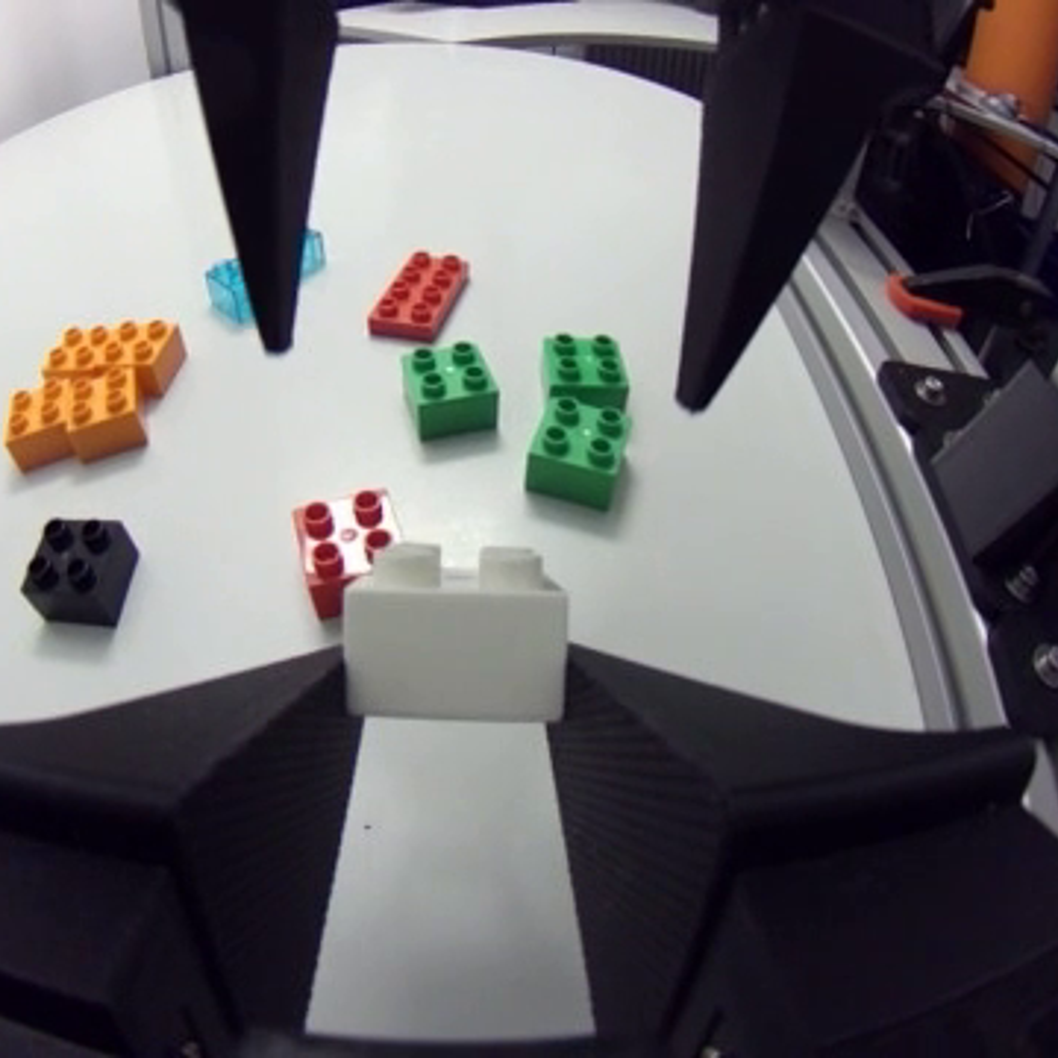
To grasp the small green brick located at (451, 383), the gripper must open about 33 mm.
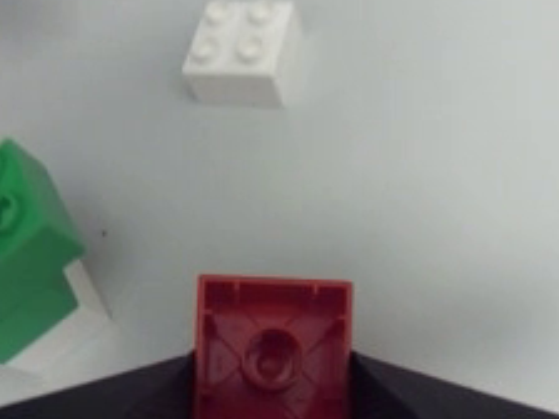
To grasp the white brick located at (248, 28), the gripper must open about 33 mm.
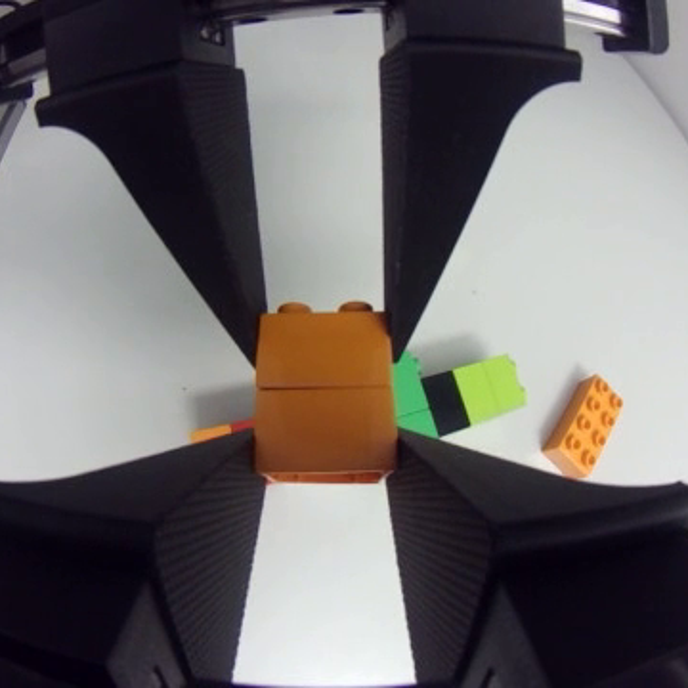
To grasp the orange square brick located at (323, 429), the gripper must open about 21 mm.
